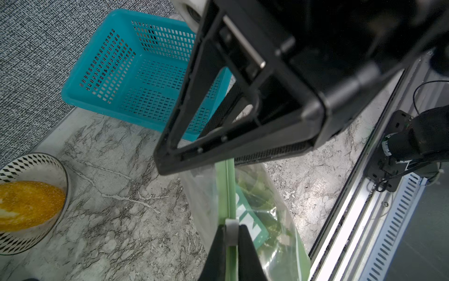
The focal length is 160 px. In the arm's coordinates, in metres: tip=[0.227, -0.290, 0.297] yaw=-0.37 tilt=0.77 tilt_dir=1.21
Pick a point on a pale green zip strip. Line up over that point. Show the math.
Pale green zip strip: pixel (227, 189)
Where the gripper would land: (229, 231)
Offset right in the image ≈ 0.000 m
Offset up in the image ≈ 0.022 m
Image right, in the arm's axes = (cos(yaw), sin(yaw)) = (cos(-0.37), sin(-0.37)) = (0.932, -0.362)
Image up, in the arm's axes = (-sin(yaw), cos(yaw)) = (0.362, 0.932)
Move = offset right × image right + offset up × image up = 0.000 × (0.932, -0.362) + 0.022 × (0.362, 0.932) = (0.008, 0.021) m
New position = tip + move = (0.227, -0.290) + (0.008, 0.021) = (0.235, -0.269) m
Length of the move = √(0.008² + 0.021²) = 0.022 m
Lined up already (within 0.02 m)? 0.022 ≥ 0.02, so no
